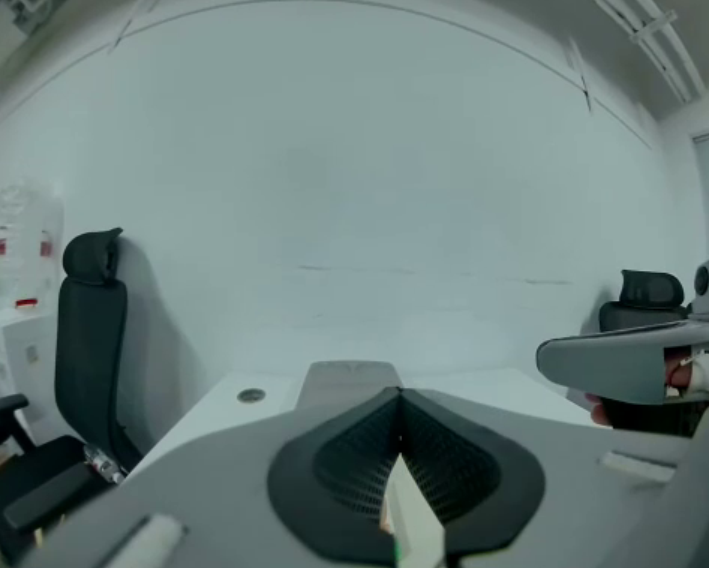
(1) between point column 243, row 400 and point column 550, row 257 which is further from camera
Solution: point column 550, row 257
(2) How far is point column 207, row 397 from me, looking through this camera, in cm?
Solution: 48.2
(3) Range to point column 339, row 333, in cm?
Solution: 63.3
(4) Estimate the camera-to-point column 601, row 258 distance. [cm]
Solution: 64.2
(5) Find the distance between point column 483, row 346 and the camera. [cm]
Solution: 64.6
